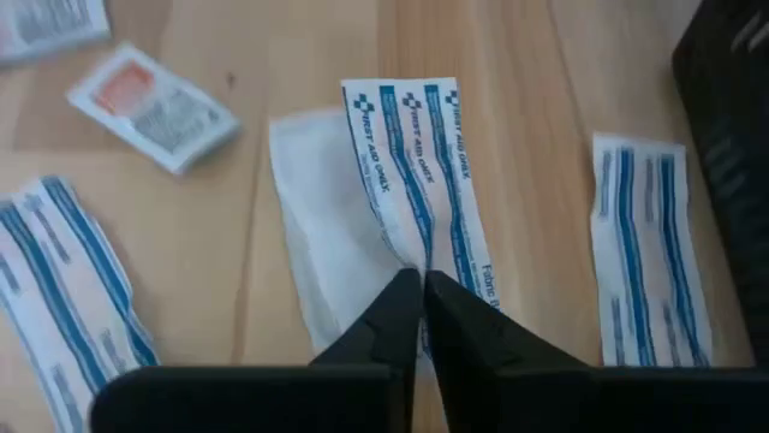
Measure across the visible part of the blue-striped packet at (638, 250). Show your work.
Physical span ≈ 3.4 cm
Endpoints: (593, 255), (691, 246)
Span in the image = sqrt((691 - 593)^2 + (255 - 246)^2) = 98 px
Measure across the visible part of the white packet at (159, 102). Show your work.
Physical span ≈ 3.1 cm
Endpoints: (131, 145), (177, 77)
Span in the image = sqrt((177 - 131)^2 + (145 - 77)^2) = 82 px
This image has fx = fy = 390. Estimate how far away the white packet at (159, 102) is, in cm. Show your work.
Distance from the camera = focal length * physical span / span in the image = 390 * 3.1 / 82 = 14.7 cm
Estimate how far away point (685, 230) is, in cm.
13.1
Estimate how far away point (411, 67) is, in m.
0.153
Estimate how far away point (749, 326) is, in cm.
11.7
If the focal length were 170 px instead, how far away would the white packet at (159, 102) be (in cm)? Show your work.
Distance from the camera = focal length * physical span / span in the image = 170 * 3.1 / 82 = 6.4 cm
